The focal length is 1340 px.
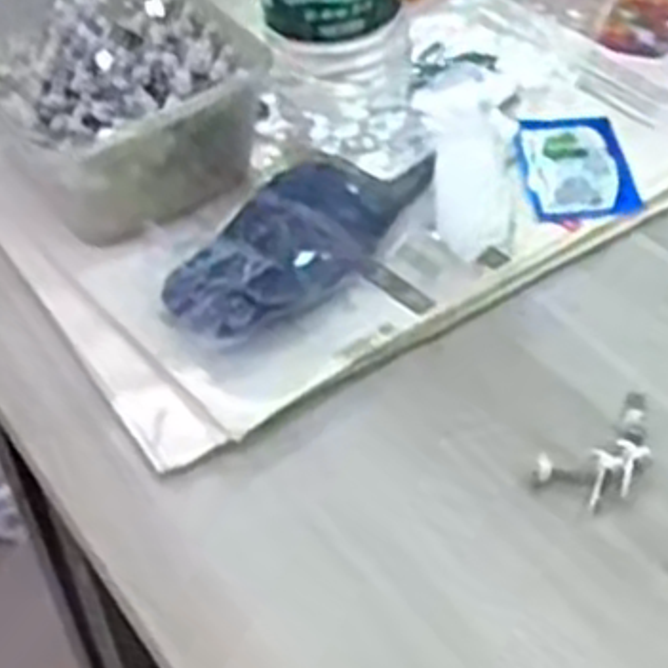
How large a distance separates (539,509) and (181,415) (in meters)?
0.132

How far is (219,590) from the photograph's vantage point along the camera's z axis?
1.500 feet

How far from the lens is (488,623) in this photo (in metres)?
0.442

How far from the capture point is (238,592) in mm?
457

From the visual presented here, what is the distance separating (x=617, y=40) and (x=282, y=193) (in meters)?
0.194

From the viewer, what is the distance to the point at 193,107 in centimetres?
53.0

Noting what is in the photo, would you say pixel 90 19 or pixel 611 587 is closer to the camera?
pixel 611 587

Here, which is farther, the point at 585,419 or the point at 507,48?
the point at 507,48

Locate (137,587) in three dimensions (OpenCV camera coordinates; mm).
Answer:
(-64, 82, 453)

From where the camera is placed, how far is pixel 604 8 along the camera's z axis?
65.5cm

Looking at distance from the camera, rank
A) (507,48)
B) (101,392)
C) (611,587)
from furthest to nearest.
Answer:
(507,48) > (101,392) > (611,587)

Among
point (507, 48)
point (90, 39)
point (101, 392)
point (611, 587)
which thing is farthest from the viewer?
point (507, 48)

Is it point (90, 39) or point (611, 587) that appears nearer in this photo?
point (611, 587)

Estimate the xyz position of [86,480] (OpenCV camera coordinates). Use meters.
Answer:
(-0.086, 0.050, 0.475)

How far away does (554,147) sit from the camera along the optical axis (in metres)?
0.579

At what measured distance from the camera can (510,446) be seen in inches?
18.82

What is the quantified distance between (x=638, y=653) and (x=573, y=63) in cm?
30.1

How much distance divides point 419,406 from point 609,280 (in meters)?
0.096

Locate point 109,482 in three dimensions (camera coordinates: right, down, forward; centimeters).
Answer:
(-7.8, 5.1, 47.7)

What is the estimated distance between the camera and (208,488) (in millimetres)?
486

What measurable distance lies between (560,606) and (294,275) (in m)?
0.155

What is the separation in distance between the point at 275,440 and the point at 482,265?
10.8 cm

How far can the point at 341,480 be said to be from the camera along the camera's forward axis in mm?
484
